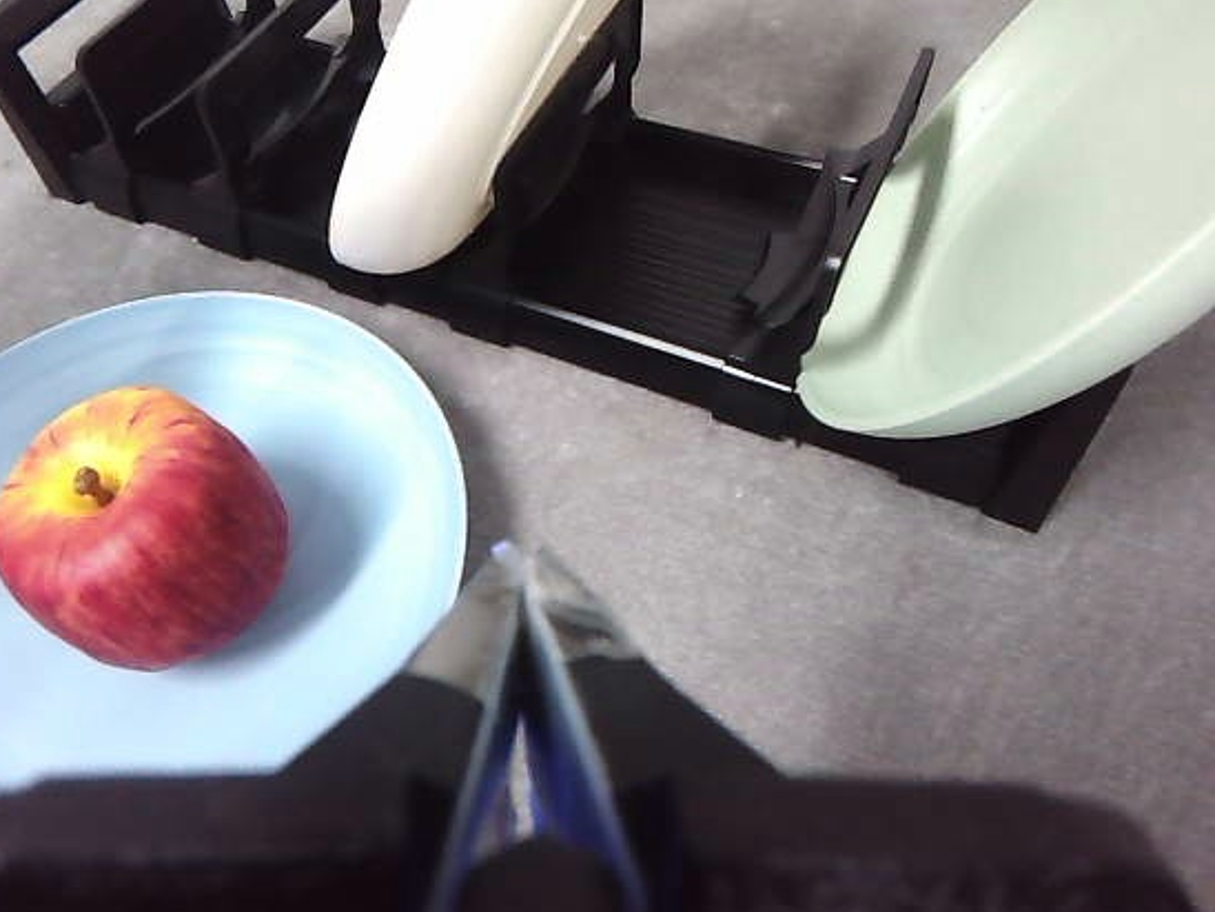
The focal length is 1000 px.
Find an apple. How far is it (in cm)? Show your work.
Pixel: (138, 522)
Opposite edges: (39, 432), (239, 631)
Size in the image = √((239 - 39)² + (631 - 432)²) = 282 px
Physical size ≈ 7.4 cm
Distance = focal length × physical size / size in the image = 1000 × 7.4 / 282 = 26.2 cm
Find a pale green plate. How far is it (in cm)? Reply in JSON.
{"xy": [1034, 247], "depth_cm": 27.5}
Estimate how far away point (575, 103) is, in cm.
33.2
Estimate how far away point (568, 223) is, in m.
0.379
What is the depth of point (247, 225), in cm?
38.0
